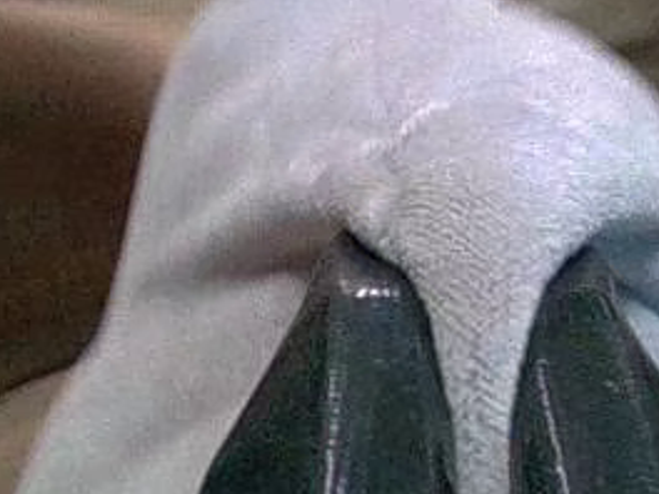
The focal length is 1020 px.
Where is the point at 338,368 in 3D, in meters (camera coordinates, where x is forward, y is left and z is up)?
(0.070, -0.001, -0.008)

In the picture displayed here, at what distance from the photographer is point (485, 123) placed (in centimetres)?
8.8

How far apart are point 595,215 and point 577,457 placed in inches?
0.91

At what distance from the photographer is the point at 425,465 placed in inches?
2.61

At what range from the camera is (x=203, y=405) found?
11.8 centimetres

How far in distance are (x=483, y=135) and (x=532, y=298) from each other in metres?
0.018

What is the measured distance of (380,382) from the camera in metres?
0.069

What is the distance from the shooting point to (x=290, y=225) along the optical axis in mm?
104

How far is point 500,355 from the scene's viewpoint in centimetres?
7.3

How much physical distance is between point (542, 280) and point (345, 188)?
2.1cm

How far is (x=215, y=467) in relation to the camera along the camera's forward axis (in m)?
0.069

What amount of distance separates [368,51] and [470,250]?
0.197 feet

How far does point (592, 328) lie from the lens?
0.235 feet

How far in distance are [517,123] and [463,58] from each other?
20mm

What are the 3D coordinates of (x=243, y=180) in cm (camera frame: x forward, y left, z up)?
(13.1, 1.1, 0.8)

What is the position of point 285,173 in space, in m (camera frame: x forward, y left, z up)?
(0.112, 0.005, 0.008)

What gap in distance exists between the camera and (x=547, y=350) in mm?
71
